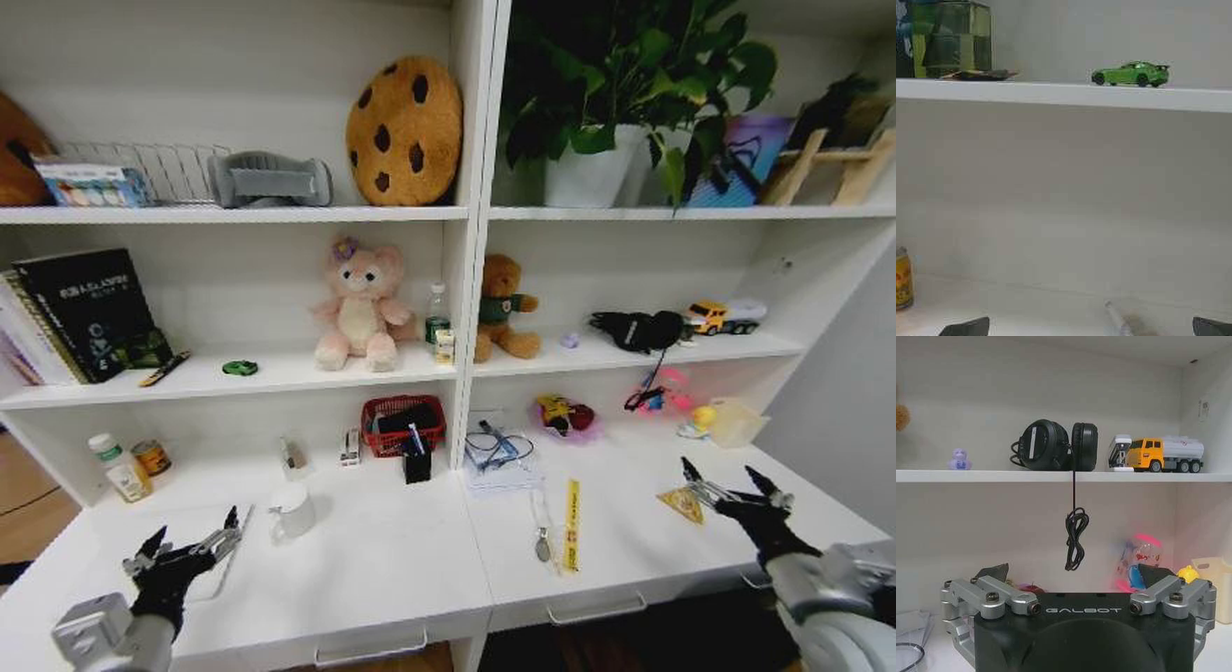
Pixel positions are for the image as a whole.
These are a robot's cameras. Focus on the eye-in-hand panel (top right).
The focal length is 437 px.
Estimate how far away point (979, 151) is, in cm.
71.0
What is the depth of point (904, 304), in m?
0.671
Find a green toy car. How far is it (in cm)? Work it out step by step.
Position in the image: (1130, 73)
Edges: (1091, 74), (1169, 74)
Size in pixels = 1169 − 1091 = 78 px
Real size ≈ 8.2 cm
Depth = focal length × real size / size in pixels = 437 × 8.2 / 78 = 45.9 cm
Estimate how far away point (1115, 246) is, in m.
0.707
